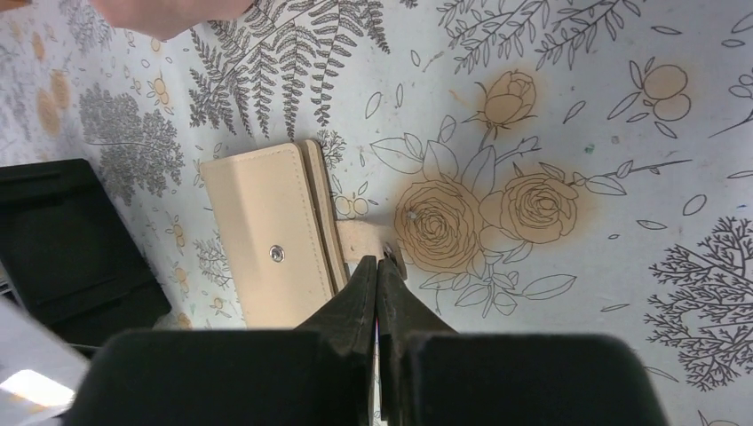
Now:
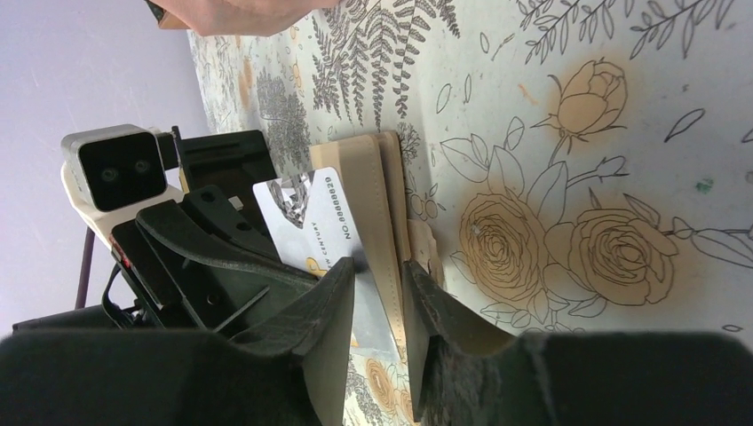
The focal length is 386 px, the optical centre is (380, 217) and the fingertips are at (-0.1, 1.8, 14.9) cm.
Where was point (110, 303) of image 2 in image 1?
out of view
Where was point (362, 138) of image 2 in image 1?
[281, 148]
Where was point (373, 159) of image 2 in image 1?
[297, 167]
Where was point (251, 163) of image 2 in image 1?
[75, 199]
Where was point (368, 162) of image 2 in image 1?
[292, 171]
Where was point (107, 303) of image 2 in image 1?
out of view
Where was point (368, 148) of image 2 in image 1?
[290, 157]
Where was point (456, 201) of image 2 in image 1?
[390, 193]
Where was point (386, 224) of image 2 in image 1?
[315, 227]
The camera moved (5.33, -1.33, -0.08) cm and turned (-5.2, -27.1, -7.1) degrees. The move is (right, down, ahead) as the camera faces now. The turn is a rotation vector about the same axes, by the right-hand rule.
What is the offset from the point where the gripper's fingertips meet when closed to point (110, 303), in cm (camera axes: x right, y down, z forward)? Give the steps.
In image 1: out of view, so can't triangulate
Depth ≈ 24.9 cm
Right of the camera ≈ -17.7 cm
Down from the camera ≈ 5.6 cm
From the fingertips = (right, down, depth) - fingertips = (-17.7, 5.6, 24.9) - (-0.1, 1.8, 14.9) = (-17.6, 3.8, 10.0) cm
Between the fingers? no
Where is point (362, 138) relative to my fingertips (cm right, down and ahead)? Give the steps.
In image 1: (281, 148)
Lens distortion: small
Without the rotation = (281, 148) rotated by (5.2, 27.1, 7.1) degrees = (479, 110)
Parallax in x = 479 - 362 = 117 px
Pixels from centre = 479 - 380 = 99 px
Depth = (focal length × move right - pixels from centre × move ahead) / parallax = (386 × 5.33 - 99 × (-0.08)) / 117 = (2057.38 - (-7.92)) / 117 = 2065.3 / 117 = 17.7 cm
Right of the camera = (x - centre x) × depth / focal length = (362 - 380) × 17.7 / 386 = -0.8 cm
Down from the camera = (y - centre y) × depth / focal length = (138 - 217) × 17.7 / 386 = -3.6 cm
From the fingertips = (right, down, depth) - fingertips = (-0.8, -3.6, 17.7) - (-0.1, 1.8, 14.9) = (-0.7, -5.4, 2.8) cm
Between the fingers? no
